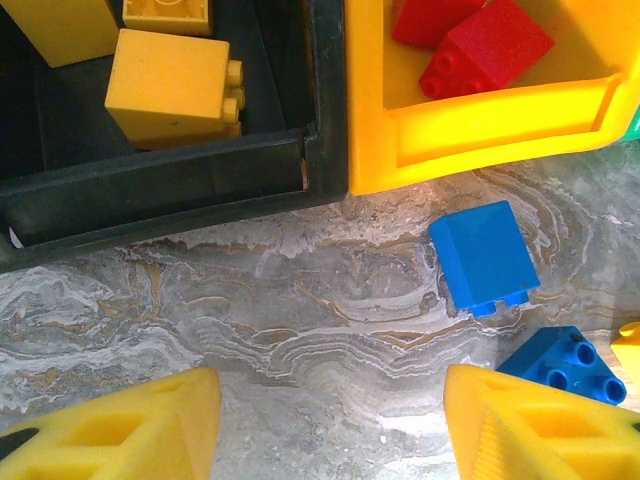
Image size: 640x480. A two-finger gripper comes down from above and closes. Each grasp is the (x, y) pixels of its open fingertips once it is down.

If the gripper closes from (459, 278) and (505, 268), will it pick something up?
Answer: No

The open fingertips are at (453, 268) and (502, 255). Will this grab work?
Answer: No

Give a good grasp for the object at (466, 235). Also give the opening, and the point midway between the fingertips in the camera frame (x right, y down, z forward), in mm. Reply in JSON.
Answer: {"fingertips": [[420, 278], [532, 247]], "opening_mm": 55, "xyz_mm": [66, 9, 168]}

